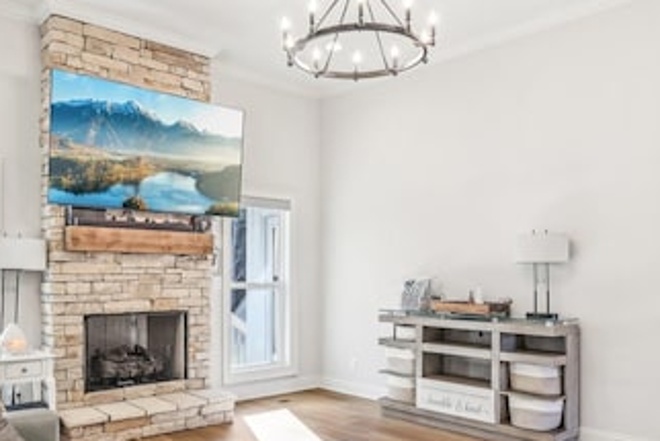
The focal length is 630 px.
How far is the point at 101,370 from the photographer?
4645mm

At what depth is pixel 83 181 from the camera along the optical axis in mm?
4350

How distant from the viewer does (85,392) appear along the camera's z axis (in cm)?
434

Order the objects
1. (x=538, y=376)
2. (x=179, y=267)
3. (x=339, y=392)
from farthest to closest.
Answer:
(x=339, y=392) > (x=179, y=267) > (x=538, y=376)

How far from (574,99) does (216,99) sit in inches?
115

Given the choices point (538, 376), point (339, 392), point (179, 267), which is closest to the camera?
point (538, 376)

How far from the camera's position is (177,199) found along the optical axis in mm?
4882

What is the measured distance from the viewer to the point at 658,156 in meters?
4.06

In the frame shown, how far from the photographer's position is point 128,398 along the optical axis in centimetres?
453

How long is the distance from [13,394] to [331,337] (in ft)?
9.92

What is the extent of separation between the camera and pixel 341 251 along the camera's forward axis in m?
6.13

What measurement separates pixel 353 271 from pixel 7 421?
406 cm

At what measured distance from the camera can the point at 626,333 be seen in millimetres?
4117

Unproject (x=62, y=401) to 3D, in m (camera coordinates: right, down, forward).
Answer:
(-1.87, 1.27, 4.21)

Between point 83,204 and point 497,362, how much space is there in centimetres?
312

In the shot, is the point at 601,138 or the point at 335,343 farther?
the point at 335,343

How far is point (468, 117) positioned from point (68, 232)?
3178 millimetres

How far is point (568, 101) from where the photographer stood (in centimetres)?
455

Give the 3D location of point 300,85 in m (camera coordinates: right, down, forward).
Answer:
(-0.30, -1.28, 6.14)

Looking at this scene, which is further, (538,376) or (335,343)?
(335,343)

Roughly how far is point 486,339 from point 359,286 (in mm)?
1491

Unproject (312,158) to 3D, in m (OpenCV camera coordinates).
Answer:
(-0.19, -0.59, 6.33)

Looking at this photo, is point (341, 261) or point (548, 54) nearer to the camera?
point (548, 54)
